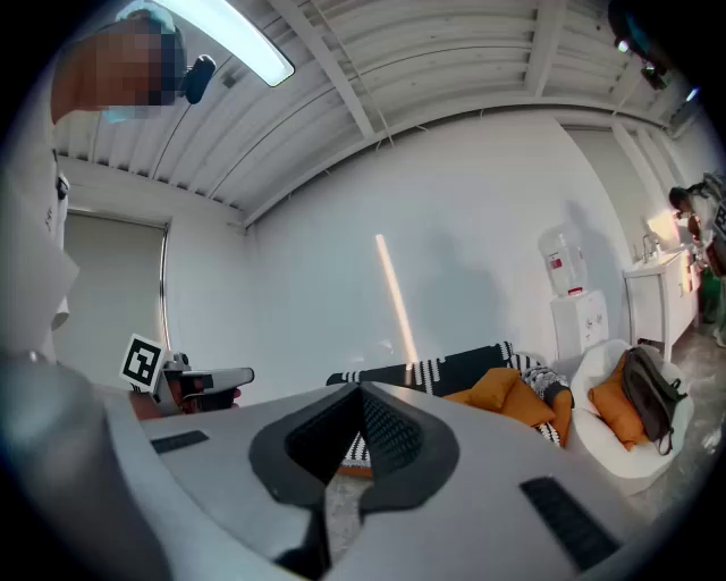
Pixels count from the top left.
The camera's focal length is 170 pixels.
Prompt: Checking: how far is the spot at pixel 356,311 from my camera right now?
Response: approximately 149 cm

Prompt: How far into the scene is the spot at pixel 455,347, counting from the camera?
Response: approximately 119 cm

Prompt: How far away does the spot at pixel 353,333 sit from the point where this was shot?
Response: approximately 150 cm

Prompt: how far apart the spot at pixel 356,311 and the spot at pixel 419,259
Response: approximately 68 cm

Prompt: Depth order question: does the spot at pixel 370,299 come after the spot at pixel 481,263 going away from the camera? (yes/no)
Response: yes

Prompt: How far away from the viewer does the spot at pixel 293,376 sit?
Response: approximately 175 cm

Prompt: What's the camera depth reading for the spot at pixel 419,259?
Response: approximately 130 cm

